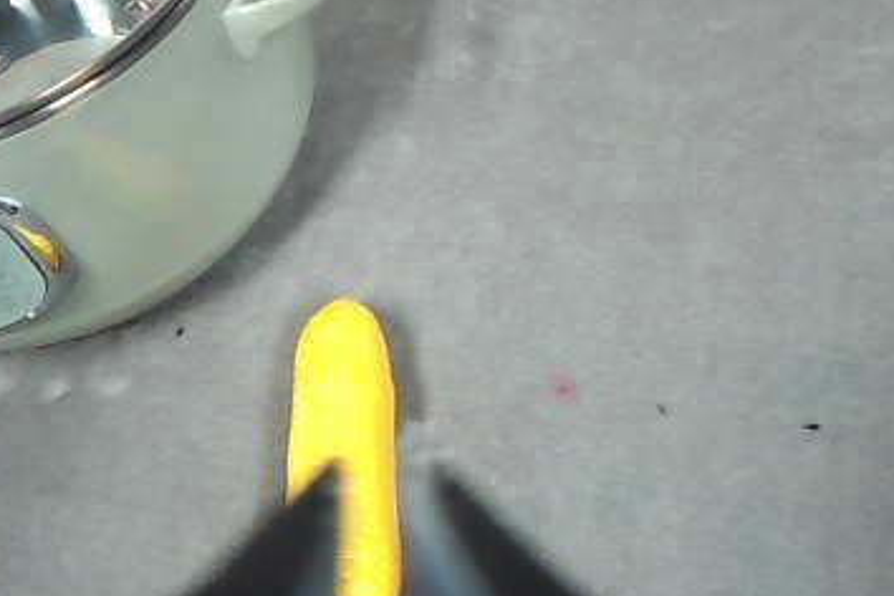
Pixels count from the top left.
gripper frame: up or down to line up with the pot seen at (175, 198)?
down
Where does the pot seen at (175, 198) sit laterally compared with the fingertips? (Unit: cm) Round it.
8 to the left
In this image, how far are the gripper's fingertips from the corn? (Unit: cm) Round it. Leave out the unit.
26
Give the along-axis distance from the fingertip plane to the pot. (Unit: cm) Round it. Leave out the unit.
28
